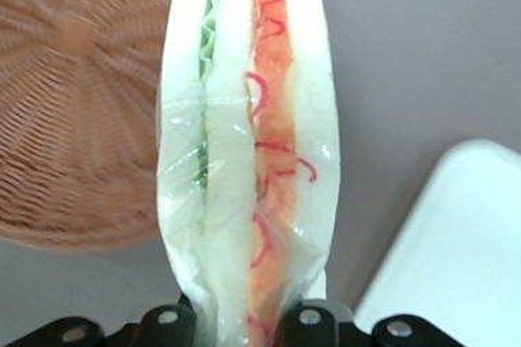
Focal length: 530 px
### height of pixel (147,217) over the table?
1.9 inches

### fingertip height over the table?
9.5 inches

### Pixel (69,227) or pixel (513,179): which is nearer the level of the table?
pixel (513,179)

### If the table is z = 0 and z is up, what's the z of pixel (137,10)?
0.6 inches

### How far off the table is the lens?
15.5 inches

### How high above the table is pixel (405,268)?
0.0 inches

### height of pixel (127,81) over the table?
0.6 inches

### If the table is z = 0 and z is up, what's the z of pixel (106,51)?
0.6 inches

